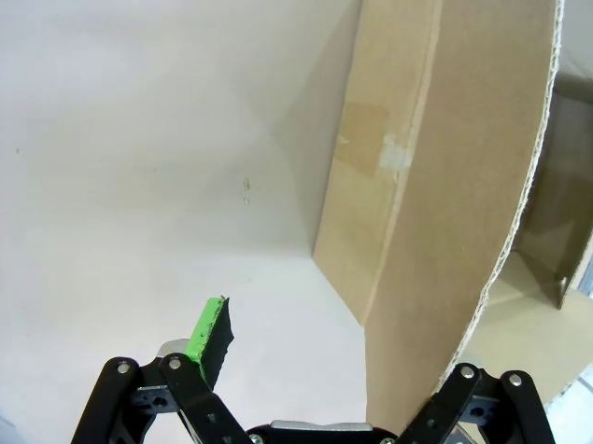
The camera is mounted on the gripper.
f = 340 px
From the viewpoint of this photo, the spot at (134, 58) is 0.20 meters away.
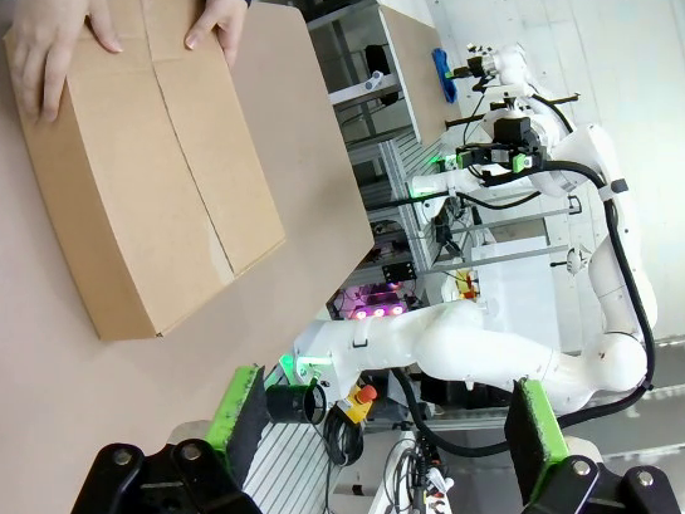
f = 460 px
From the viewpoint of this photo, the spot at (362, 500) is 1.01 meters away.
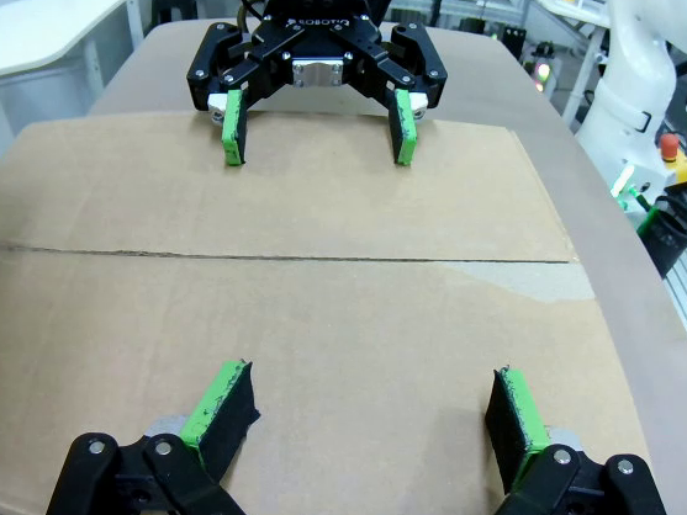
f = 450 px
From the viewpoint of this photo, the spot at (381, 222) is 0.21 meters away.
